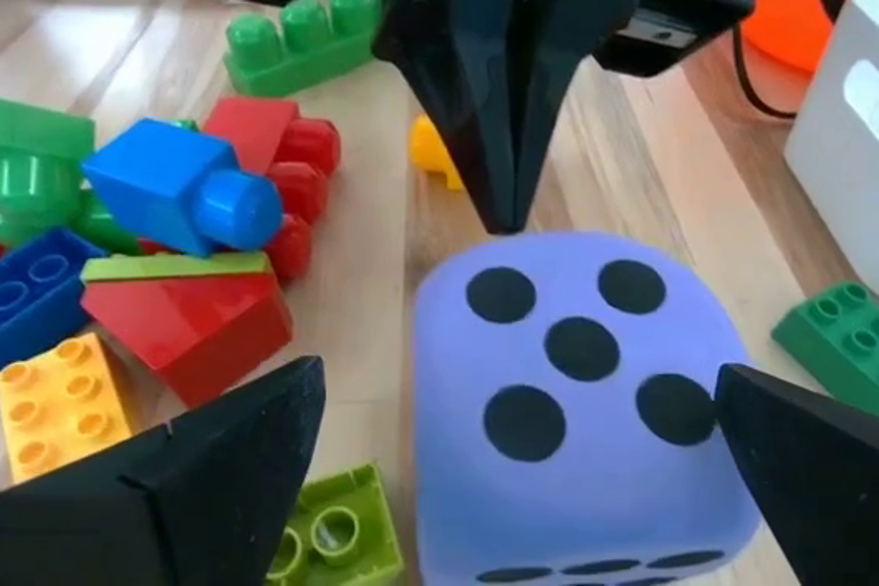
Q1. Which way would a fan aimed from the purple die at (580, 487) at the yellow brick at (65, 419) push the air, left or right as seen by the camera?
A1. Left

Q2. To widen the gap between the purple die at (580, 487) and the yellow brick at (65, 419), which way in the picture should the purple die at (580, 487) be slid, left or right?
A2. Right

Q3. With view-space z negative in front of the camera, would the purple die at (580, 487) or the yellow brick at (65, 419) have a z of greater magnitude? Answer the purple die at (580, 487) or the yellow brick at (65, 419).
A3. The yellow brick

